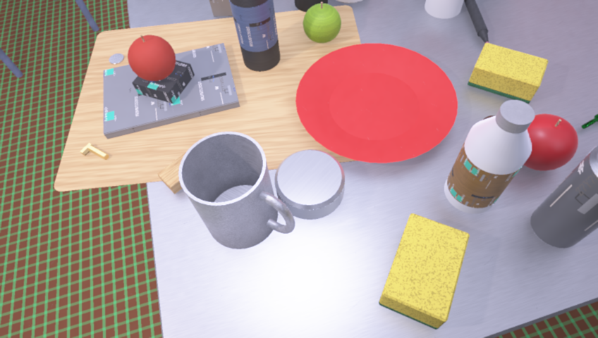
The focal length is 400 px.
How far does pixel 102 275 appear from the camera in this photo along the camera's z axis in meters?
1.211

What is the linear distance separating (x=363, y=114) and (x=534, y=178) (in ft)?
0.756

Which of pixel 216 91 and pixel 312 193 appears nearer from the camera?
pixel 312 193

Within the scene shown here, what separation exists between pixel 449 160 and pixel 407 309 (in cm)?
21.4

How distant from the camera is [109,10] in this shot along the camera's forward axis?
1930 millimetres

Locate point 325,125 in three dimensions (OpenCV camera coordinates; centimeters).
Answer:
(3.6, -6.0, 55.3)

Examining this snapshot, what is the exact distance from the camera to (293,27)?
2.249 ft

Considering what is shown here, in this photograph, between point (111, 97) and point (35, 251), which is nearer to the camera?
point (111, 97)

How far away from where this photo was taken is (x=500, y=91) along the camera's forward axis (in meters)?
0.569

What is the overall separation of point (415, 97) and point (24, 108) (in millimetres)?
1641

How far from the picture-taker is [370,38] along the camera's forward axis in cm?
65.9

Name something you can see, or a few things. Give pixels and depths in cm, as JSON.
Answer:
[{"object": "book", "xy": [155, 113], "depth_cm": 58.3}, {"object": "coin", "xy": [116, 58], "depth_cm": 66.7}, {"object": "marker", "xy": [477, 20], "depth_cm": 64.4}, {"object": "bottle", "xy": [490, 158], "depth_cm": 39.4}]

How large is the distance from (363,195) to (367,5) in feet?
1.251

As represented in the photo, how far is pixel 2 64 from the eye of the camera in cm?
176.6

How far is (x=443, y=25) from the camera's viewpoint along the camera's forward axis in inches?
26.14

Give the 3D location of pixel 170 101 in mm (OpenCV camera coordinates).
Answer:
(-188, -98, 587)

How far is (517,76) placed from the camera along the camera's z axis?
1.782 feet

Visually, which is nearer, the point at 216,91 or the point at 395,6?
the point at 216,91
